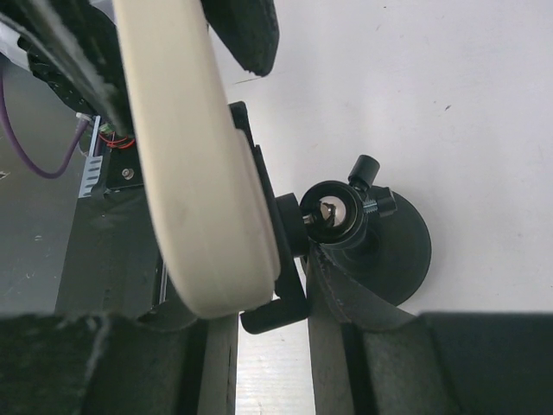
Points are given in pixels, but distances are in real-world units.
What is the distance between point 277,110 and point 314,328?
0.316m

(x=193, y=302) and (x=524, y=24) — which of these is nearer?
(x=193, y=302)

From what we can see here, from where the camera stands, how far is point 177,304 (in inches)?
3.33

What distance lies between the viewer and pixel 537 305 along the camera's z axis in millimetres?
256

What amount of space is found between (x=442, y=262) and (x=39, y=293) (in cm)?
44.3

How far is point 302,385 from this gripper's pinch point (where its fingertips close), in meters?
0.190

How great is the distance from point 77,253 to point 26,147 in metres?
0.221

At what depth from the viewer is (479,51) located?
1.100 feet

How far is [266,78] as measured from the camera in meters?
0.404

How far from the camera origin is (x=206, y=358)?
0.220 feet

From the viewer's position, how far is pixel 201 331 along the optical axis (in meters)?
0.065

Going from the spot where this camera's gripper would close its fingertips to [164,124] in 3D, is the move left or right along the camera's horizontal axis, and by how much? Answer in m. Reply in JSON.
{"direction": "left", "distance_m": 0.019}

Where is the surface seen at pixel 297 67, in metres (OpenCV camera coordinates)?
(0.024, -0.169, 0.394)

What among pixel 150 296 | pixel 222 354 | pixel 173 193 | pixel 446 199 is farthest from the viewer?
pixel 150 296

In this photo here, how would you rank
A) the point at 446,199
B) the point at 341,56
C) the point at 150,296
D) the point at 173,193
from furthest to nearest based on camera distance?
the point at 341,56 > the point at 150,296 > the point at 446,199 > the point at 173,193

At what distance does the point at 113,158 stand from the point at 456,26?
1.383 ft

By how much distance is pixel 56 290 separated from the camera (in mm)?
392

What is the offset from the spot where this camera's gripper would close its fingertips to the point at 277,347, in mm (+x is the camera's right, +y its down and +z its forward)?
(2, 104, 152)

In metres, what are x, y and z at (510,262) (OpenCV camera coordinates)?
(0.189, 0.041, 0.270)

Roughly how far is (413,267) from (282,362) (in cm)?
14.0

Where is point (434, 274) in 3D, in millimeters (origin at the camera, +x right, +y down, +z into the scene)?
(133, 53, 284)

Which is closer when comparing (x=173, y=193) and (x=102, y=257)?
(x=173, y=193)

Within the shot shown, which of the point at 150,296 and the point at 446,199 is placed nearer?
the point at 446,199

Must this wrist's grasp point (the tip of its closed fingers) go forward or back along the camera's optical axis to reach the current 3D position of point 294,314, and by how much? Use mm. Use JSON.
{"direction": "back", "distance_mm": 22}

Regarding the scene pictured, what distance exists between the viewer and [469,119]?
0.316 m

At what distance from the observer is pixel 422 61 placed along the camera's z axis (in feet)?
1.148

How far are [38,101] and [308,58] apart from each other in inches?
17.03
